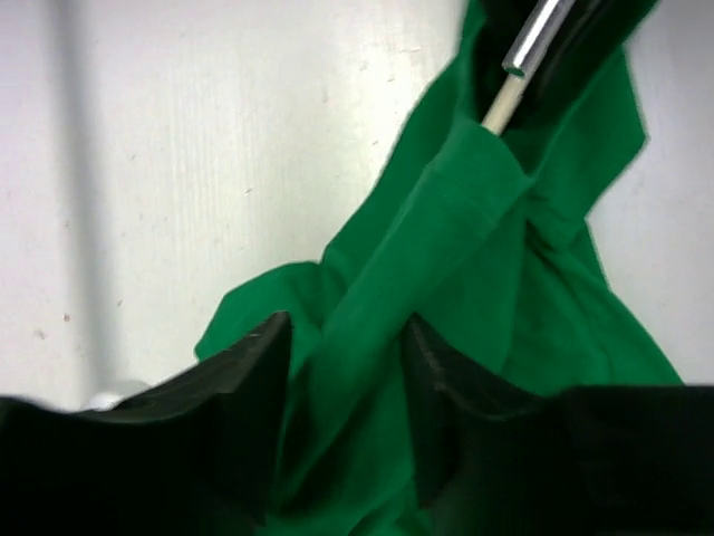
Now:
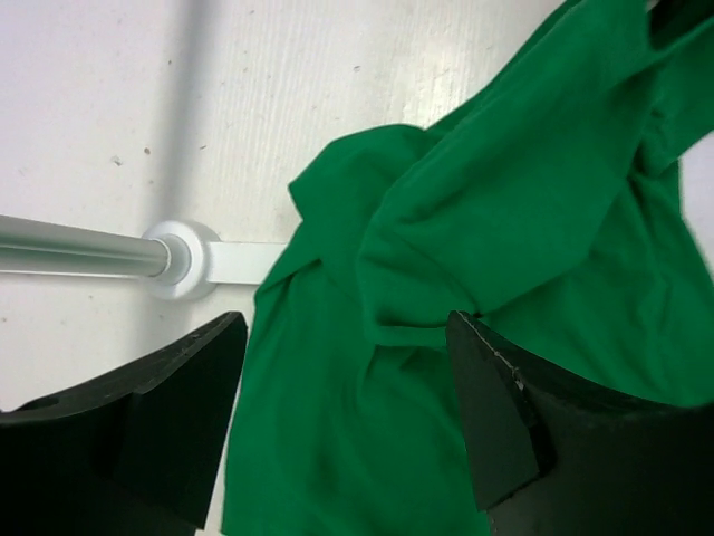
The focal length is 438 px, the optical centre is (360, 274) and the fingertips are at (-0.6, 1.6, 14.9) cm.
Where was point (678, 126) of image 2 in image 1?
[574, 190]
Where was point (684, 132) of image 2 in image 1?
[582, 193]
